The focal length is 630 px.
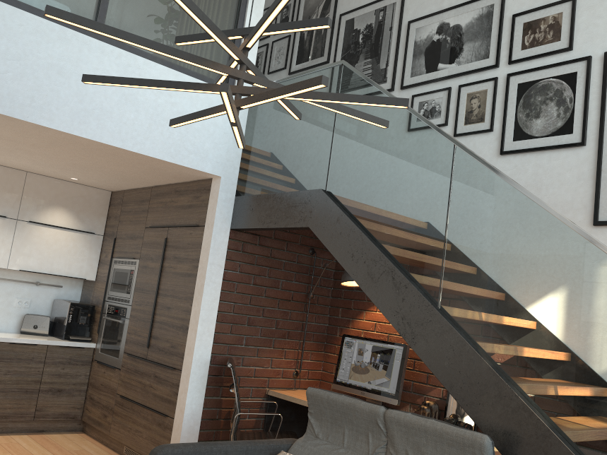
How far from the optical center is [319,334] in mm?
5679

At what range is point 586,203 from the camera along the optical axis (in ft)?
13.5

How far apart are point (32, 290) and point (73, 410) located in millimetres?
1286

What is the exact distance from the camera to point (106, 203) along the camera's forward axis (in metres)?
6.56

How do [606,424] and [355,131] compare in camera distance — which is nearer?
[606,424]

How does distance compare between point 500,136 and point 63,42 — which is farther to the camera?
point 500,136

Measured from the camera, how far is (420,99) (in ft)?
17.7

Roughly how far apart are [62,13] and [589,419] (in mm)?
2590

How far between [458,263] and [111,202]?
428cm

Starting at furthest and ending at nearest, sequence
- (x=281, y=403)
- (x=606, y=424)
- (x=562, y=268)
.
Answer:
(x=281, y=403)
(x=562, y=268)
(x=606, y=424)

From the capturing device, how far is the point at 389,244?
3.80 meters

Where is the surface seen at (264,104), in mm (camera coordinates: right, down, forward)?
(-317, -1002, 5108)

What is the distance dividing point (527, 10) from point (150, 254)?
3.75 meters

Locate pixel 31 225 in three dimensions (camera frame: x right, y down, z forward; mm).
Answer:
(-2622, -25, 6071)

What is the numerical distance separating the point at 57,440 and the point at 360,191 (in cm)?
372

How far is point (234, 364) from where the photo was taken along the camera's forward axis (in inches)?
196

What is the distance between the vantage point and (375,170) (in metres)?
4.01

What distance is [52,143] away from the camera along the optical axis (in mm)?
4637

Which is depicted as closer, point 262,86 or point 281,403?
point 262,86

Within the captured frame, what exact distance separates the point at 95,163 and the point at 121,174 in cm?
38

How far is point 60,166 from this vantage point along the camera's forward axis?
553 centimetres

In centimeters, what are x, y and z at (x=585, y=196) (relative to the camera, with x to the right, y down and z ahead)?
(187, -20, 412)

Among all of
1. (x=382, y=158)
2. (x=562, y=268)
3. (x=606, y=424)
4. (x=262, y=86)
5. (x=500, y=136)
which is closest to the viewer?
(x=262, y=86)
